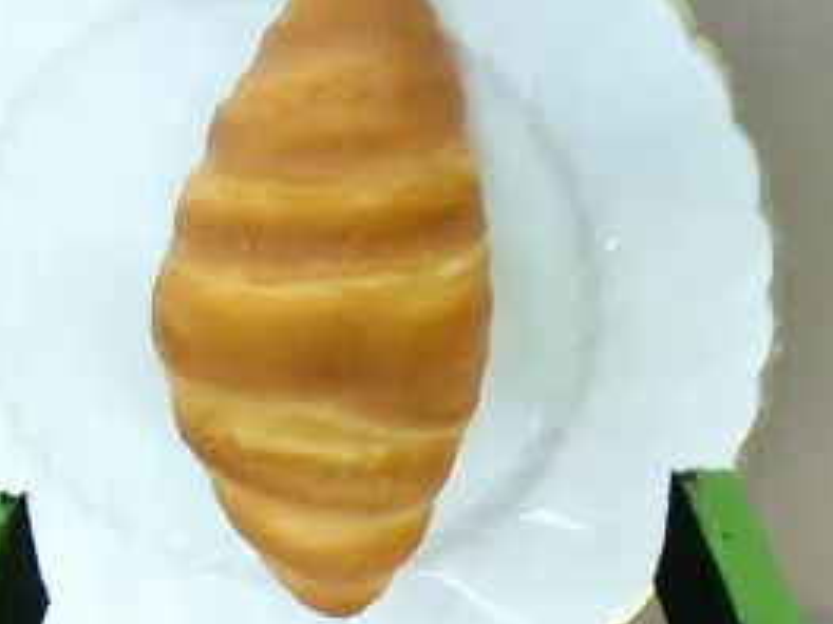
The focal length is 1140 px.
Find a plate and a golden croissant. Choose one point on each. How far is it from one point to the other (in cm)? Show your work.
Plate: at (26, 93), depth: about 24.5 cm
Golden croissant: at (324, 283), depth: about 21.3 cm
Offset in the image plane: about 7.5 cm
Depth offset = 24.5 - 21.3 = 3.2 cm
Straight-line distance = sqrt(offset in the image plane^2 + depth offset^2) = sqrt(7.5^2 + 3.2^2) = 8.2 cm
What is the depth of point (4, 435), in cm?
26.9
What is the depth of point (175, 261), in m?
0.231
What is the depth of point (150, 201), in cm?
24.8
